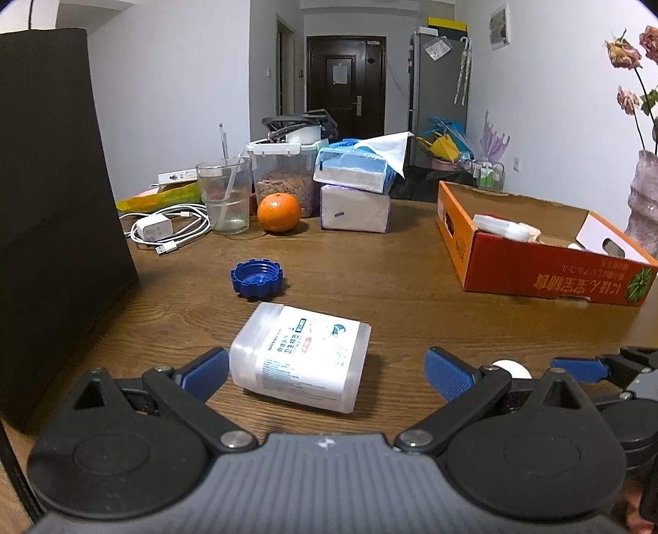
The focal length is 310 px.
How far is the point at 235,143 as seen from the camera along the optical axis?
2.462m

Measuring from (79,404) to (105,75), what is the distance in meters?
3.767

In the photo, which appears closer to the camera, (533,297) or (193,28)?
(533,297)

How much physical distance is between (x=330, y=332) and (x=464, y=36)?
3.322m

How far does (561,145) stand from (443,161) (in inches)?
54.30

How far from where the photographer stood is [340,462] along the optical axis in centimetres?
5.2

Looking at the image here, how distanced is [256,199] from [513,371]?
1.476ft

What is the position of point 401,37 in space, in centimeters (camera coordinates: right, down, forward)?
(107.9, -347.3, 343.0)

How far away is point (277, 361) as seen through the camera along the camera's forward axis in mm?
178

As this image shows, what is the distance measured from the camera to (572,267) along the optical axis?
270 mm

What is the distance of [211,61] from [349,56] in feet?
8.261

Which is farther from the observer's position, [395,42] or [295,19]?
[395,42]

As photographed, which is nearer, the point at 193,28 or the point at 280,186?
the point at 280,186

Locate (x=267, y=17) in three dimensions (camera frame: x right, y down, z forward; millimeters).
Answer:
(-607, -2584, 2236)

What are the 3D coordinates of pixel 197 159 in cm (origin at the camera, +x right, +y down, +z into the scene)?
(-122.0, -107.4, 254.8)

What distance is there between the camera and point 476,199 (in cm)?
47.1

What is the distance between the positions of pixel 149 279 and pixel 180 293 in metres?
0.063

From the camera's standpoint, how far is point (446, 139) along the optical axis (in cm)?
232.1

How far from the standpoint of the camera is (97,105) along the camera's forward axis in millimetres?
2278

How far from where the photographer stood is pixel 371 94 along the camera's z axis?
3.990 m

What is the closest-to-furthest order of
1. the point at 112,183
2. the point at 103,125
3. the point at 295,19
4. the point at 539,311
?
1. the point at 539,311
2. the point at 103,125
3. the point at 112,183
4. the point at 295,19

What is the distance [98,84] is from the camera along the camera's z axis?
215.3cm

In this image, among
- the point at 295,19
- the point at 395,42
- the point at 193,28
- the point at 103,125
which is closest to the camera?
the point at 193,28
